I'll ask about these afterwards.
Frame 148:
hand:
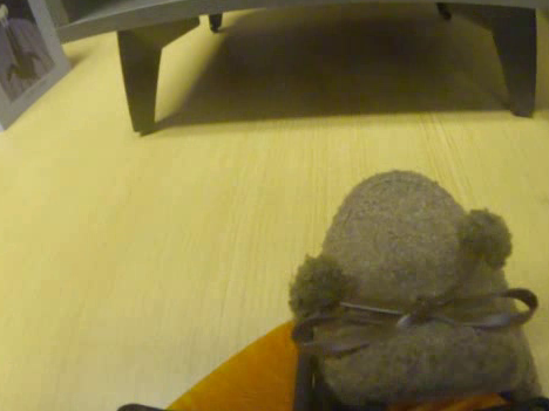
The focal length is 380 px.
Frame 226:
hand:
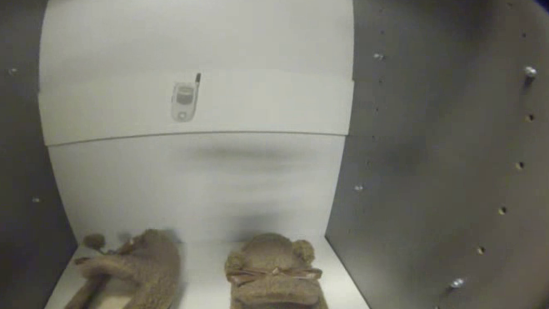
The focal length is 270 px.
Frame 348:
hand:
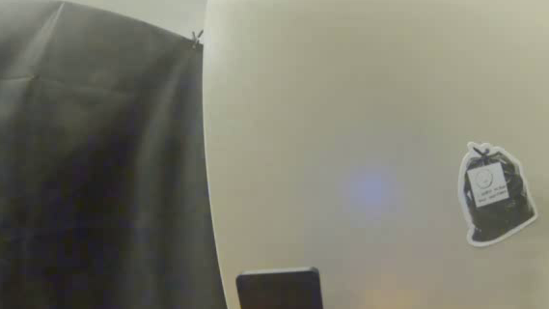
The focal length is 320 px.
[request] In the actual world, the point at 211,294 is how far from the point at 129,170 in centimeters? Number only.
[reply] 43.8
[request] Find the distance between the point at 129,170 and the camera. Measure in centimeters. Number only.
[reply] 70.3
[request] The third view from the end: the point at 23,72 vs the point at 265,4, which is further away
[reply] point at 23,72
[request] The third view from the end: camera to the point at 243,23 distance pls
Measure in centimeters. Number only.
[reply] 48.2
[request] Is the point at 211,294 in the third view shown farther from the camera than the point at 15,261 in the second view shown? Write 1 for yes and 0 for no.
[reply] 1
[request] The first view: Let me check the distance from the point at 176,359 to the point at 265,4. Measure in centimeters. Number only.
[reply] 23.3
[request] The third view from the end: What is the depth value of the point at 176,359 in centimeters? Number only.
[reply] 18.2
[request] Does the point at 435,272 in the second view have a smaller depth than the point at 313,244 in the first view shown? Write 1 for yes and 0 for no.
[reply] 1
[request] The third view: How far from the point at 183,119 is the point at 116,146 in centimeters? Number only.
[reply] 23.6
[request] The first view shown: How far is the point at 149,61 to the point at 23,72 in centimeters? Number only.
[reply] 28.2
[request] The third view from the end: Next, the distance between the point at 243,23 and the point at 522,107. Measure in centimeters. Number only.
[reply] 39.3
